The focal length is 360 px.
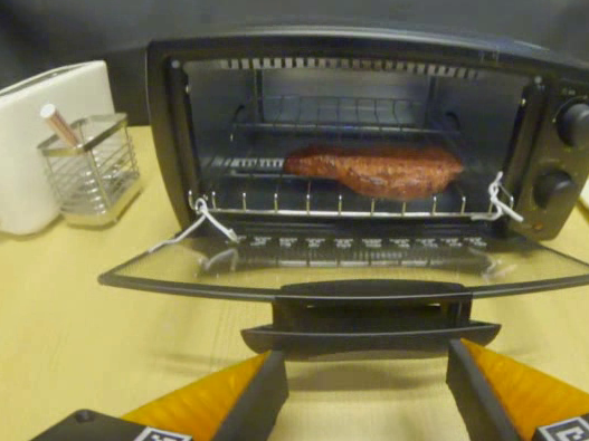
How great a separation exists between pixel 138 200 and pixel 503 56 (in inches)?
16.35

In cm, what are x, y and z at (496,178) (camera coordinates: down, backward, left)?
(-3.8, -25.7, -16.5)

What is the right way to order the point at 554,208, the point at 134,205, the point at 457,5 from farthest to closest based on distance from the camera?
the point at 457,5 > the point at 134,205 > the point at 554,208

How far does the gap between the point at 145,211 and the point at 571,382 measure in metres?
0.448

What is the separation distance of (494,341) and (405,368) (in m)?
0.073

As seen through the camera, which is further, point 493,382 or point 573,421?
point 493,382

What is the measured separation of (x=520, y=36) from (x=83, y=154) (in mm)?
713

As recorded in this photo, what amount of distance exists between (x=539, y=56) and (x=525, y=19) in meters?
0.473

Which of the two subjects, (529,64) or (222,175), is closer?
(529,64)

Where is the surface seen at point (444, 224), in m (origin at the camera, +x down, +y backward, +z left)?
(0.006, -0.294, -0.130)

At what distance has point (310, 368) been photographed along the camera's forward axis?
0.721 ft

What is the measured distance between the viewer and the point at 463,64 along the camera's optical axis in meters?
0.189

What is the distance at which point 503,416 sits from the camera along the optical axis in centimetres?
7.6

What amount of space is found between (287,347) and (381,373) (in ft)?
0.317

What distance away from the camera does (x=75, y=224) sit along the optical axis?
0.374m

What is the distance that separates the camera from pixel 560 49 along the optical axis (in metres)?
0.470

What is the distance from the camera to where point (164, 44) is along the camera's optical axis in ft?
0.667

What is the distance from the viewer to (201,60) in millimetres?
209

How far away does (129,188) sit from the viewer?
402mm

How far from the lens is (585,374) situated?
17.2 centimetres

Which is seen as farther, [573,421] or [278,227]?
[278,227]

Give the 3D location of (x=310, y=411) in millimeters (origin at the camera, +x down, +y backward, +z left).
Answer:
(134, -192, -4)

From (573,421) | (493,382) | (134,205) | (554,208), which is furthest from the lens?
(134,205)
